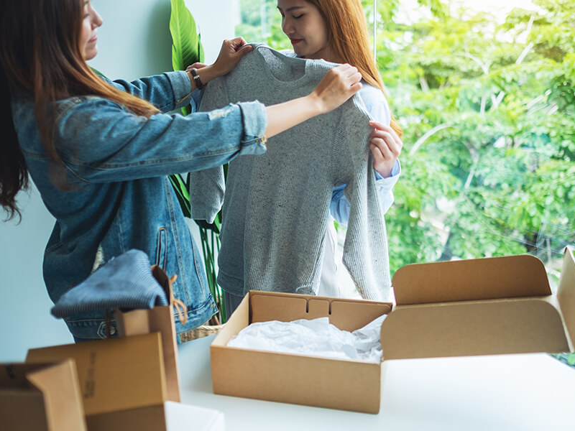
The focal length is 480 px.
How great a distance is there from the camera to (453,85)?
10.8ft

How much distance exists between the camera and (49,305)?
2.08 m

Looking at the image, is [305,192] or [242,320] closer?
[242,320]

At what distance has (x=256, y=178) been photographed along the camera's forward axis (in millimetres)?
1483

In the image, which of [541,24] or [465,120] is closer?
[541,24]

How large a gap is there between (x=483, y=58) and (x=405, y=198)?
105 centimetres

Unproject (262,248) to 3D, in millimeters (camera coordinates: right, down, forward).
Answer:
(-77, 103, 1486)

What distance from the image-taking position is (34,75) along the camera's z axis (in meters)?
0.92

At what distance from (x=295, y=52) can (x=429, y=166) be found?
2.19 m

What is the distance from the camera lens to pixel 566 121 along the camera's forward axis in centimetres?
263

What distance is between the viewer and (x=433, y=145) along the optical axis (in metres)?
3.46

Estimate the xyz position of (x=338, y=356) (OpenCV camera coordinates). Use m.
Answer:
(0.11, 0.30, 1.01)

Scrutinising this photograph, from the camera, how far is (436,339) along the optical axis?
0.92m

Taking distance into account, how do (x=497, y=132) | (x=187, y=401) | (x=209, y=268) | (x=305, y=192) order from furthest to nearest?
(x=497, y=132)
(x=209, y=268)
(x=305, y=192)
(x=187, y=401)

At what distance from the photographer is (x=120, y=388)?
66 cm

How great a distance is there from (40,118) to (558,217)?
2661 millimetres

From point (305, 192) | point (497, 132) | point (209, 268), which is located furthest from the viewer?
point (497, 132)

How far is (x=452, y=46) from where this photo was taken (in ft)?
10.6

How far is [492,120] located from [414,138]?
0.60 metres

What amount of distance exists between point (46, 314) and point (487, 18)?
2959mm

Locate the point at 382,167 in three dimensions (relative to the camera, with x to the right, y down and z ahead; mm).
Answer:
(265, -133, 1344)

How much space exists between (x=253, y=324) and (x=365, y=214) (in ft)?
1.44

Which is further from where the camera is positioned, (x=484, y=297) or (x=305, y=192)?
(x=305, y=192)
